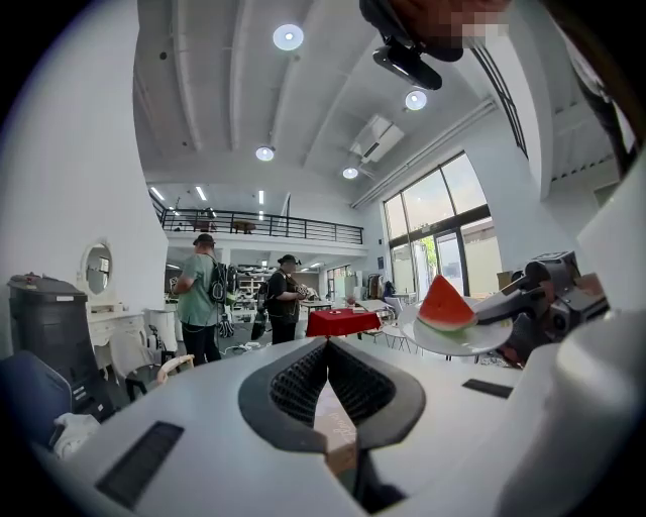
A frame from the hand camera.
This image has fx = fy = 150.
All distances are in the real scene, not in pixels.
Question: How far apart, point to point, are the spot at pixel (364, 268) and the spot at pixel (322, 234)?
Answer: 224 cm

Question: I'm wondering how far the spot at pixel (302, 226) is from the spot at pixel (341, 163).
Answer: 308 cm

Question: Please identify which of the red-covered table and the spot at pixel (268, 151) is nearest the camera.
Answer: the red-covered table

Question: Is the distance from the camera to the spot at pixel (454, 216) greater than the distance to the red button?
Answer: not in the image

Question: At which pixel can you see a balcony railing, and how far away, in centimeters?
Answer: (263, 224), 513 cm

